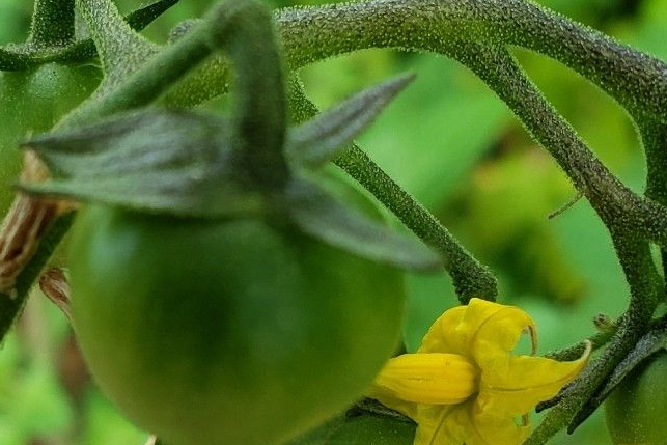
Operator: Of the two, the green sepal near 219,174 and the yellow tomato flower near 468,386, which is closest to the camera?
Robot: the green sepal
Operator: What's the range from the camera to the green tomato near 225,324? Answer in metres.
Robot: 0.172 m
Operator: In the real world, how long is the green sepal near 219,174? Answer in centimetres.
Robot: 2.6 cm
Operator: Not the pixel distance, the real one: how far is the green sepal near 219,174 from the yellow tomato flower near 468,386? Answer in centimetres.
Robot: 3.8 cm
